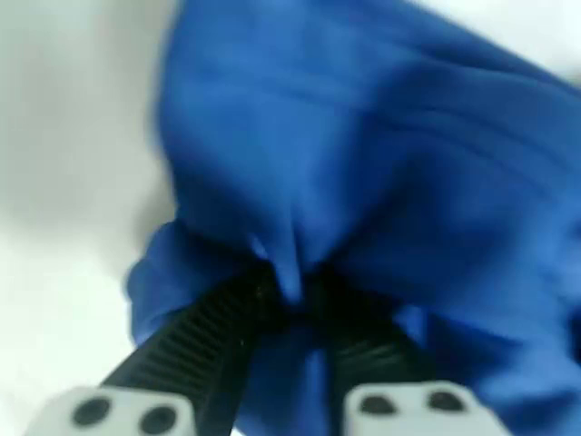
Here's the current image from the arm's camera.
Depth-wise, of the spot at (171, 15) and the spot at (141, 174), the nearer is the spot at (171, 15).
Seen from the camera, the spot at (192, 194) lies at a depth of 0.11m.
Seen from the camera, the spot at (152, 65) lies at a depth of 0.10m.
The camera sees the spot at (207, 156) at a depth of 0.11m.
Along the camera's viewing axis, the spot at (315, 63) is 0.10m out.
